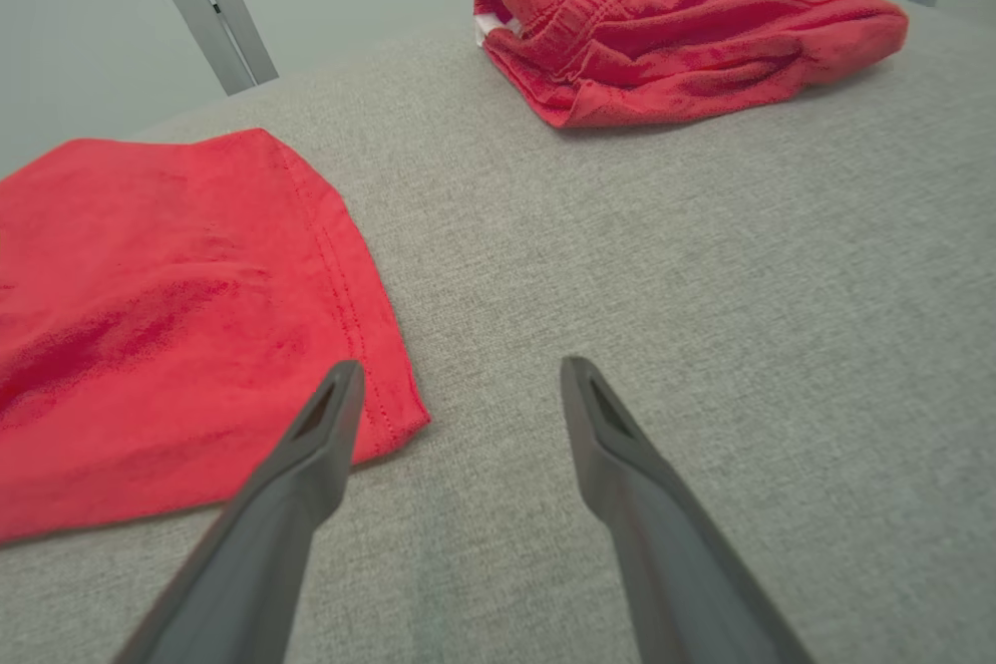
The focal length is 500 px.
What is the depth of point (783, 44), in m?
0.188
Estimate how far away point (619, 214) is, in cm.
17.8
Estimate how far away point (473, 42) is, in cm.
30.2
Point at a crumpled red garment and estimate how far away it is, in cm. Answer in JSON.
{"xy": [684, 35], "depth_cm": 20.1}
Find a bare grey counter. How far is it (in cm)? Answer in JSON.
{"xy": [804, 325], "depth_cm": 14.0}
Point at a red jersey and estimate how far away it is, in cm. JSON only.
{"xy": [103, 307], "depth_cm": 15.9}
